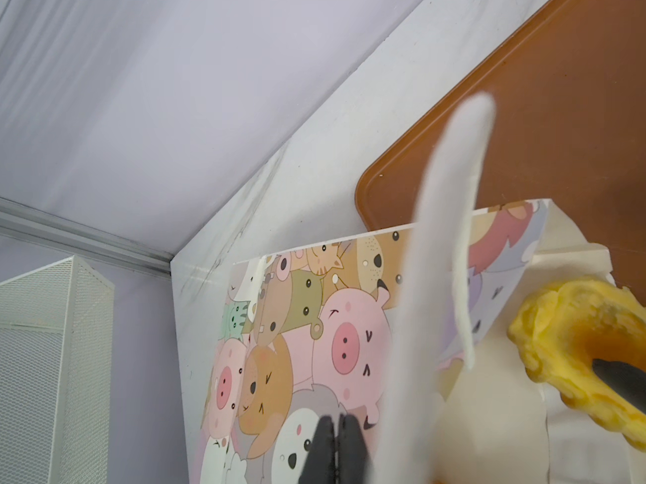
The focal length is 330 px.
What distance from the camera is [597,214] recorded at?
0.238m

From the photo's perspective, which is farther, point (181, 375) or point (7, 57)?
point (181, 375)

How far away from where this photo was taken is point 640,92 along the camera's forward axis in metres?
0.242

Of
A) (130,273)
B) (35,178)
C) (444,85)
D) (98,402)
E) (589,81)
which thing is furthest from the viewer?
(130,273)

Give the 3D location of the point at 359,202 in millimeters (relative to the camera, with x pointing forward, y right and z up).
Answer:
(380, 42, 42)

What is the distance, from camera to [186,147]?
509 mm

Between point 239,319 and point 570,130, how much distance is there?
0.974 feet

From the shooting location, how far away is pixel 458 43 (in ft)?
1.208

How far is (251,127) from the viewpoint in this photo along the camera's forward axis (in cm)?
51.4

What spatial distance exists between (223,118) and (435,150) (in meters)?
0.308

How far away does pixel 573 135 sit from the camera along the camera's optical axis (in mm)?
261

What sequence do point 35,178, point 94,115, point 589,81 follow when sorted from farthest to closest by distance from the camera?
point 35,178
point 94,115
point 589,81

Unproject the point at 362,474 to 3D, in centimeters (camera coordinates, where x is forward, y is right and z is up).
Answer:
(7.1, 0.8, -4.6)

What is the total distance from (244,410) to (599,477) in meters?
0.219

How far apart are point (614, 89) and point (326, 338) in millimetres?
289

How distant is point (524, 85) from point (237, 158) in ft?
1.327

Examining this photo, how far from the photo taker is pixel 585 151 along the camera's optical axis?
0.253 m

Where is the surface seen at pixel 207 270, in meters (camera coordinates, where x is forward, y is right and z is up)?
(0.542, -0.180, -0.042)

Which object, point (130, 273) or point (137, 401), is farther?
point (130, 273)

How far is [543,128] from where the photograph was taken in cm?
27.7

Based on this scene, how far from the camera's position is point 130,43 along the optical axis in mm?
398

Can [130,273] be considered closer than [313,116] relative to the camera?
No

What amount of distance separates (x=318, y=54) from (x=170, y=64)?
0.619 feet
